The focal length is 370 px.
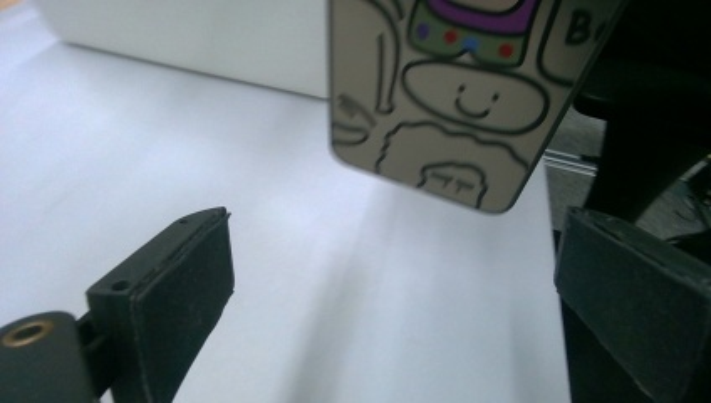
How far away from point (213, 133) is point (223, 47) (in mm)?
67

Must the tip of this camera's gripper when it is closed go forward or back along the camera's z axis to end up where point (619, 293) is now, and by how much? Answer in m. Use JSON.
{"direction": "back", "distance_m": 0.044}

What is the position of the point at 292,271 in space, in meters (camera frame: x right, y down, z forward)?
(-0.033, 0.036, 0.191)

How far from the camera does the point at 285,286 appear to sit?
185mm

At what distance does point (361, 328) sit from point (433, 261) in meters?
0.056

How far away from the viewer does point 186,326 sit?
2.76 inches

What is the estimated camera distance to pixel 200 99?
278mm

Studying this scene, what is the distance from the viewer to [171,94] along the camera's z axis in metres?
0.279

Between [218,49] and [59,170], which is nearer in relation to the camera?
[59,170]

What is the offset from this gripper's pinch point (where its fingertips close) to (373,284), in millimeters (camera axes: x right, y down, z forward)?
(-1, 36, 76)

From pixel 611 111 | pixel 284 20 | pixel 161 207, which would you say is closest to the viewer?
pixel 161 207

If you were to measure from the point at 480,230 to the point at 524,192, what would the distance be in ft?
0.163

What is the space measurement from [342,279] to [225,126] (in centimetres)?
14.5

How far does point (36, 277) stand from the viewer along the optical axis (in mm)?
179

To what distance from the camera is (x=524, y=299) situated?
0.619 ft

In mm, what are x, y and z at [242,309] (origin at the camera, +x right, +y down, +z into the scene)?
(-55, 52, 176)

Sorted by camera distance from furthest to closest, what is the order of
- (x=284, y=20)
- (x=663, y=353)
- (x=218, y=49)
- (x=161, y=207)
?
(x=218, y=49)
(x=284, y=20)
(x=161, y=207)
(x=663, y=353)

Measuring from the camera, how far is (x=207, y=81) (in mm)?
293

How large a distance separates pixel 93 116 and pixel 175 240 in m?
0.248

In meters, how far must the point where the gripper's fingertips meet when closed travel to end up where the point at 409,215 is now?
0.110

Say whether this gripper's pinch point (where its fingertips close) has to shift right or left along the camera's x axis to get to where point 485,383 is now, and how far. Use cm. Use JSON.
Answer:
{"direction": "right", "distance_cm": 4.8}

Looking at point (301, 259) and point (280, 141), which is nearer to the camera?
point (301, 259)

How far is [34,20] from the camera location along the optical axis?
0.335 meters

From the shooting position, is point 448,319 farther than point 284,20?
No

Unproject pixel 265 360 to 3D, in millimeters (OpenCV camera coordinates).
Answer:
(-40, 71, 162)

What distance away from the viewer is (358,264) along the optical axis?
0.196m

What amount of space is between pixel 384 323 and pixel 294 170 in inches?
4.48
